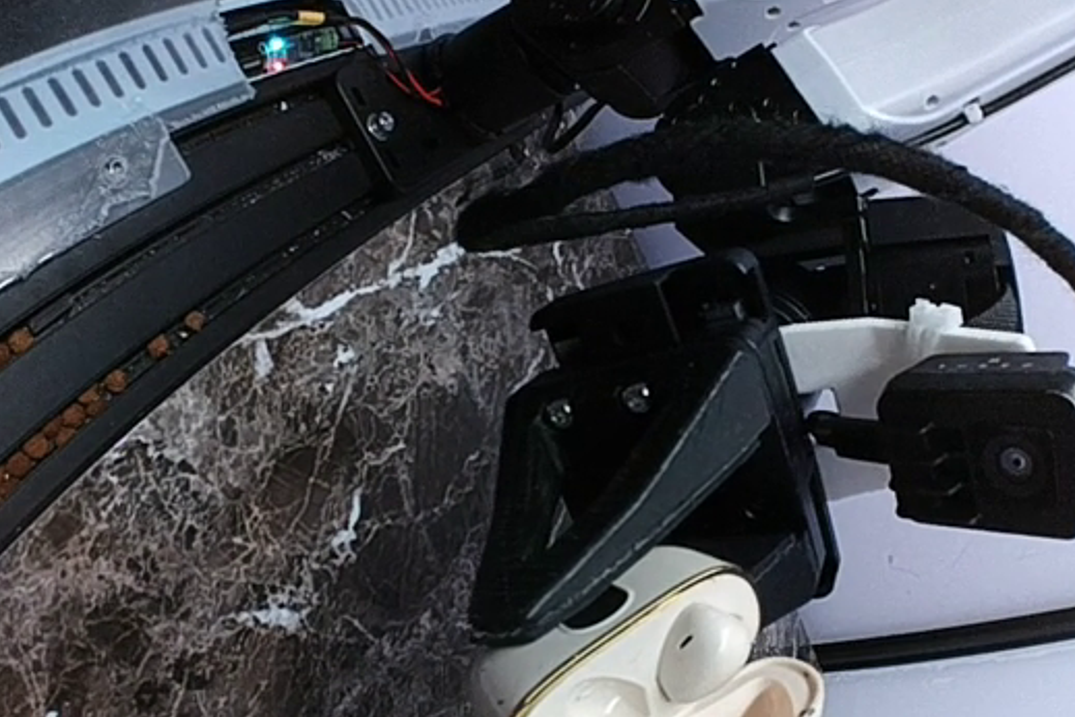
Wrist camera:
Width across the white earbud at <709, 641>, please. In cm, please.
1.3
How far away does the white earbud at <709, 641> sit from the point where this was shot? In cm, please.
11.1
